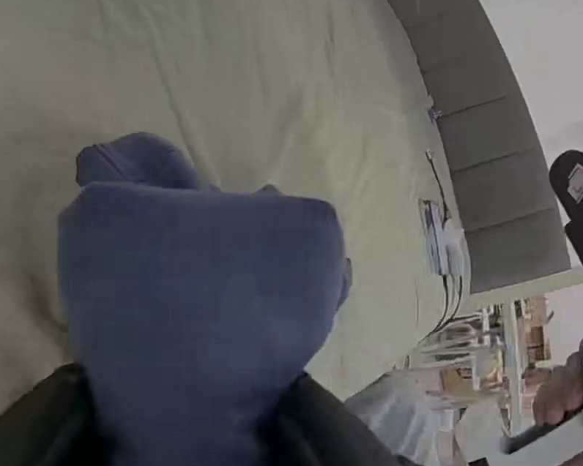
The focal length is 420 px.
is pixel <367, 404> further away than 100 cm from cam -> Nope
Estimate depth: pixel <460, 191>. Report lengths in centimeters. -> Somewhere near 110.1 cm.
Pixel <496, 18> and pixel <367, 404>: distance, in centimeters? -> ~210.2 cm
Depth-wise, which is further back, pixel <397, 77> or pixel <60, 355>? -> That's pixel <397, 77>.
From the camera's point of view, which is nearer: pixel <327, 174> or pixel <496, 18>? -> Pixel <327, 174>, it seems.
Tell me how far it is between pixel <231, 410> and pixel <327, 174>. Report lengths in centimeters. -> My estimate is 33.9 cm.
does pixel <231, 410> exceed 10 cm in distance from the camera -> Nope
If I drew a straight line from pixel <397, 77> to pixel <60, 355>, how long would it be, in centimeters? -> About 94.1 cm.
